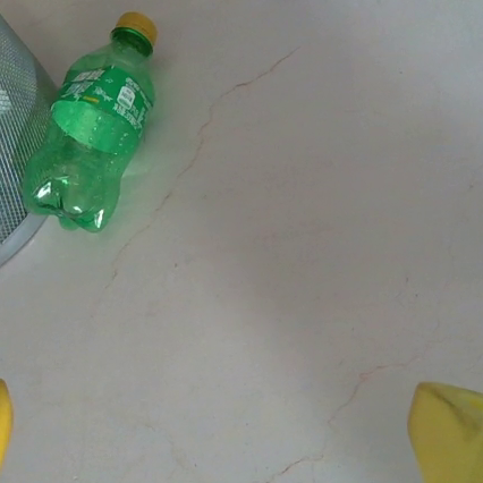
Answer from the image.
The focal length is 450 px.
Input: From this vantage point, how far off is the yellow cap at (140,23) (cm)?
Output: 31.7 cm.
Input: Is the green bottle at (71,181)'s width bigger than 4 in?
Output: Nope.
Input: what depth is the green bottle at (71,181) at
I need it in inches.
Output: 10.6 in.
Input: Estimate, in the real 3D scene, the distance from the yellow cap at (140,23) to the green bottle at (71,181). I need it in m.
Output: 0.134 m.
